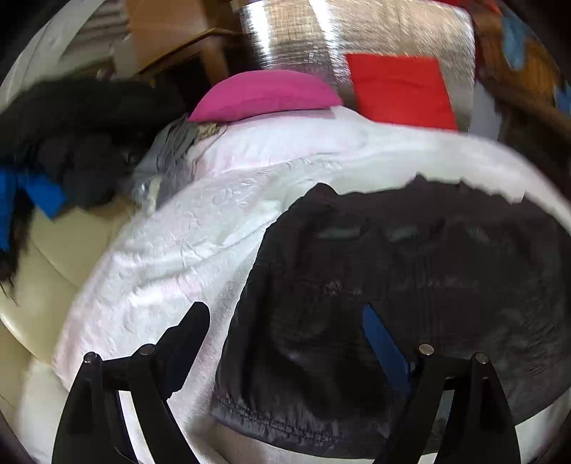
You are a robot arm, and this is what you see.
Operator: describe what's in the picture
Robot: A black garment is spread out on a bed with a white cover, with a pillow and a cushion behind it, more clothes piled at the left, and black gripper fingers in the foreground.
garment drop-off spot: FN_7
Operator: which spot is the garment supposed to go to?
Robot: The garment should go to FN_7.
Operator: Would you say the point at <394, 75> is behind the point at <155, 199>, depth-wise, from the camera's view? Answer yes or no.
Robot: Yes
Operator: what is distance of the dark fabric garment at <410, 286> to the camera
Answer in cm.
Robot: 13.7
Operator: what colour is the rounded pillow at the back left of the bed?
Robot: bright pink
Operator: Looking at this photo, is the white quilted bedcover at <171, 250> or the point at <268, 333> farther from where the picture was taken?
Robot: white quilted bedcover at <171, 250>
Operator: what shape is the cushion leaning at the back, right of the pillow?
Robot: It's roughly square.
